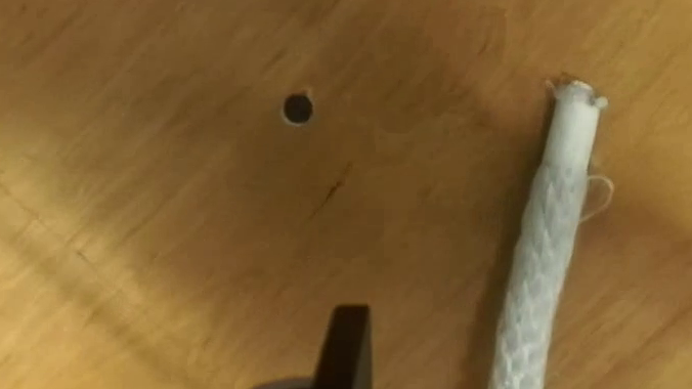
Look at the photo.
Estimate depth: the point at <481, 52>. I'd say 22.9 cm.
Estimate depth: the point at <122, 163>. I'd say 23.9 cm.
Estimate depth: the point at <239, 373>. I'd say 24.2 cm.
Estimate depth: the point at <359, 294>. I'd say 23.8 cm.
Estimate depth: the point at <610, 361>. I'd say 23.3 cm.
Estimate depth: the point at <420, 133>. I'd say 23.3 cm.
